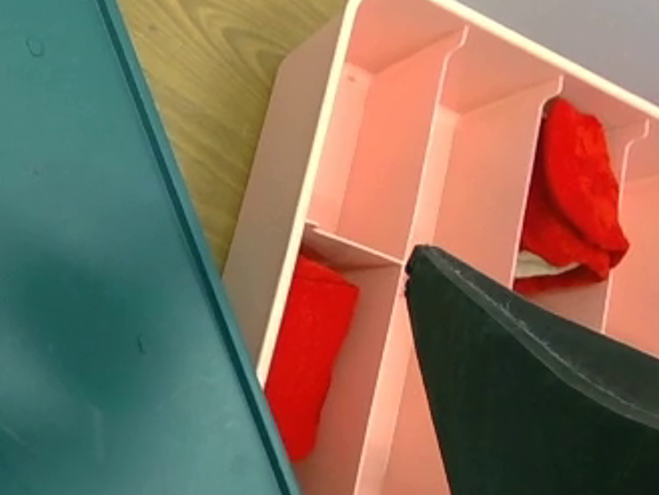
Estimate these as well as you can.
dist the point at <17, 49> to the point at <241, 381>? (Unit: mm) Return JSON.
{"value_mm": 103}
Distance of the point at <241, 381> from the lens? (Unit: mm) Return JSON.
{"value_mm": 209}
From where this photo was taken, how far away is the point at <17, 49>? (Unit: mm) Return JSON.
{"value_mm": 183}
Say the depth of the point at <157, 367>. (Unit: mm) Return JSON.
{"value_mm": 198}
